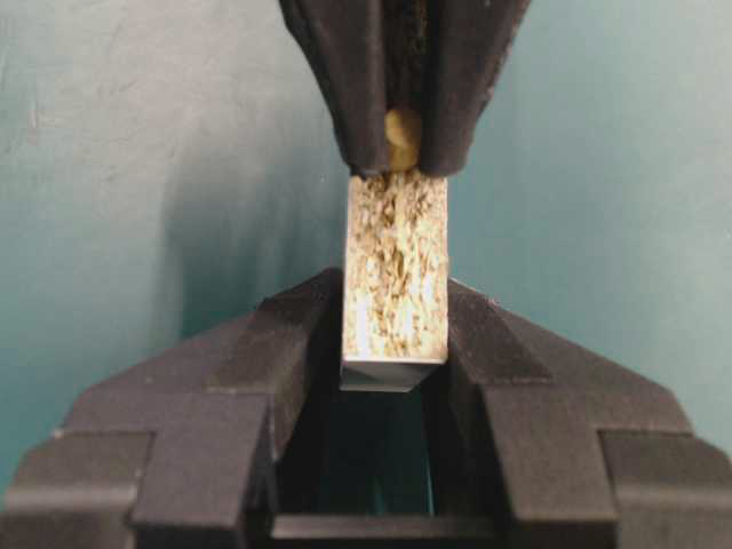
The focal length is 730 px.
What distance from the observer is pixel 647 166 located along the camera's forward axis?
0.518 ft

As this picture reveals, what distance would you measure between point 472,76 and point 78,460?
0.058 metres

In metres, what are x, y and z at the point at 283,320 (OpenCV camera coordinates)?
(-0.010, 0.008, 0.109)

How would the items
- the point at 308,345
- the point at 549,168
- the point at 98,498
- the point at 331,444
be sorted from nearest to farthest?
1. the point at 98,498
2. the point at 308,345
3. the point at 331,444
4. the point at 549,168

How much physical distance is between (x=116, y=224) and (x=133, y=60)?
1.54 inches

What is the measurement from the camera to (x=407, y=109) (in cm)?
9.5

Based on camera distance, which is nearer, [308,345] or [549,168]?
[308,345]

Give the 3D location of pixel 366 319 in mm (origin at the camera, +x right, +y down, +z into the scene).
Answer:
(2, 8, 114)

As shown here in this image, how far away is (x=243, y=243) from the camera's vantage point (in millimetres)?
149

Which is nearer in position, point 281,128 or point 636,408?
point 636,408

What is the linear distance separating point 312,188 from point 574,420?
3.56 inches

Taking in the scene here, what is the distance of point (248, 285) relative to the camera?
0.146m

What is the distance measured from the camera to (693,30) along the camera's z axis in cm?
16.9

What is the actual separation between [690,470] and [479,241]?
0.087m

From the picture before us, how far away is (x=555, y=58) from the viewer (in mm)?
165

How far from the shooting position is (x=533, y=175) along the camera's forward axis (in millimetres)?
156

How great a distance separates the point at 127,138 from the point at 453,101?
93 millimetres

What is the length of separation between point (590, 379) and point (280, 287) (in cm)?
7.6

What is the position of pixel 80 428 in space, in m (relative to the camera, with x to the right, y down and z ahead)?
(-0.028, 0.016, 0.074)

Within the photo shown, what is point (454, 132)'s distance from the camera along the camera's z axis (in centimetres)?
8.9

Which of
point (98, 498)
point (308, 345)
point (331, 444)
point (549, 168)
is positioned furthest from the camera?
point (549, 168)

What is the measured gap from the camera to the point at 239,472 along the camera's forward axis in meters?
0.068

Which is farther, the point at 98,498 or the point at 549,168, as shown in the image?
the point at 549,168
